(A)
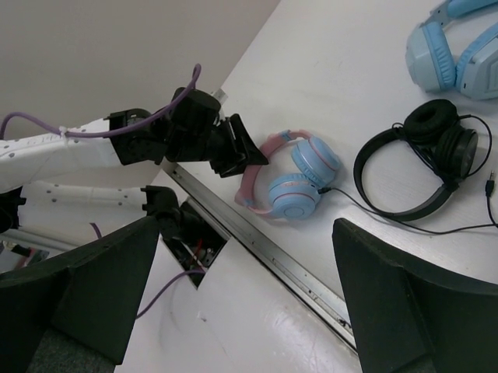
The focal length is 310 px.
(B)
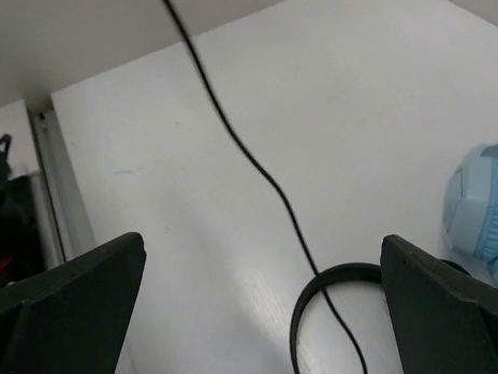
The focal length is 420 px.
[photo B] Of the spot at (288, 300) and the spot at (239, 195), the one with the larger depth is the spot at (239, 195).
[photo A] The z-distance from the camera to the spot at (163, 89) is 80 cm.
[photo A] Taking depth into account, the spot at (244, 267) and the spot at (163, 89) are 52 cm apart.
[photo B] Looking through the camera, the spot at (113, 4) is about 68 cm away.
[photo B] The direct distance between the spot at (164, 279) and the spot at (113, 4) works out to 46 cm.
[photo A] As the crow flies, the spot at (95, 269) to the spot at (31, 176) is 44 cm.
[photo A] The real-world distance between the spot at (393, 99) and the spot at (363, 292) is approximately 49 cm.
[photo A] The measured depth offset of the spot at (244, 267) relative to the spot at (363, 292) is 45 cm.
